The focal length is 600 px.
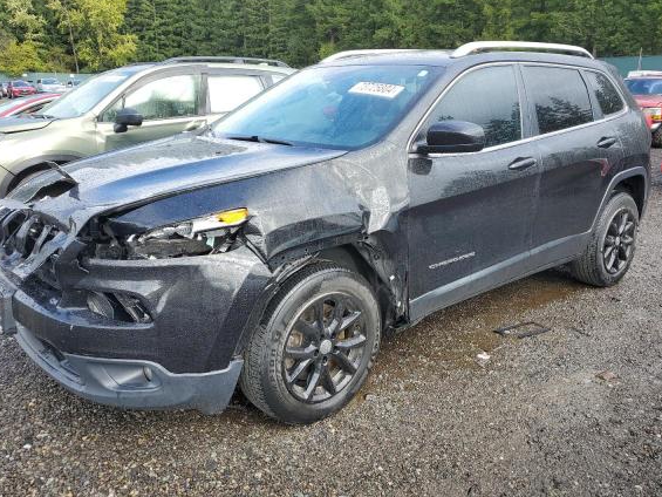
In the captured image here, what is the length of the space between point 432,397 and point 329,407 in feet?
1.99

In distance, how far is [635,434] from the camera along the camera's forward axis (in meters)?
2.85

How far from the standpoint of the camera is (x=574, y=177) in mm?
4138

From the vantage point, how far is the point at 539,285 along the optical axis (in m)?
4.97

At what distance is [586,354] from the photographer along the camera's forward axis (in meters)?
3.72

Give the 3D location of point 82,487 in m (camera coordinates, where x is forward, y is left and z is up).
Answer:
(2.49, 1.02, -0.98)

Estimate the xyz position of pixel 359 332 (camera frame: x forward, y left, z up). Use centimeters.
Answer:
(303, -14, -42)

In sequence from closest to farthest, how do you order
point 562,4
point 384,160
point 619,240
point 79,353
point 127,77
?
point 79,353 → point 384,160 → point 619,240 → point 127,77 → point 562,4

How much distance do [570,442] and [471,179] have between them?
1468 millimetres

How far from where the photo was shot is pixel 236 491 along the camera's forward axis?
97.3 inches

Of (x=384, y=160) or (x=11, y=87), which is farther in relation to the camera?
(x=11, y=87)

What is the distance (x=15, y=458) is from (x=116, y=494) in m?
0.57

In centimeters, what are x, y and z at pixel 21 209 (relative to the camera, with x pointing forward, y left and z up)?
(293, 149, 19)

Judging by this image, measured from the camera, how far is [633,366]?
140 inches

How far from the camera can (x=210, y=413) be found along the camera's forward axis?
2632 millimetres

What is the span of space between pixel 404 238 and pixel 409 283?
0.26 metres

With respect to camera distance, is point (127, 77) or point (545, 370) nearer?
point (545, 370)

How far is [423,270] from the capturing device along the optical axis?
128 inches

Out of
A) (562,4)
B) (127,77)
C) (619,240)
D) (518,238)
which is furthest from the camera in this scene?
(562,4)

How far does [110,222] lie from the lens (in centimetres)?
241

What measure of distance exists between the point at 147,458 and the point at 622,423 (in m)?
2.28

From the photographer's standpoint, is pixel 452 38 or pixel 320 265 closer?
pixel 320 265

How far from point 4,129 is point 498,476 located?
541 cm
